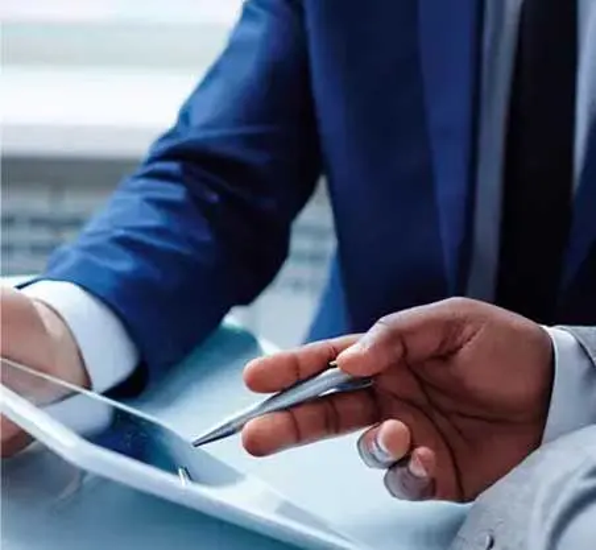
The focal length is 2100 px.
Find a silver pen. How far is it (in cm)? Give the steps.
Pixel: (289, 400)
Edge pixels: (193, 442), (371, 377)
Apparent span = sqrt((371 - 193)**2 + (442 - 377)**2) = 189 px
Physical span ~ 10.8 cm
Distance from the camera = focal length * physical span / apparent span = 2100 * 10.8 / 189 = 120.0 cm
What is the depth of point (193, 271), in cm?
148.1
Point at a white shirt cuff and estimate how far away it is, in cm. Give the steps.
Pixel: (91, 331)
Edge pixels: (50, 281), (127, 376)
Apparent span = sqrt((127 - 50)**2 + (376 - 281)**2) = 122 px
Physical span ~ 8.0 cm
Distance from the camera = focal length * physical span / apparent span = 2100 * 8.0 / 122 = 137.7 cm
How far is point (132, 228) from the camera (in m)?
1.473
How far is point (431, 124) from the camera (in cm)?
154.7
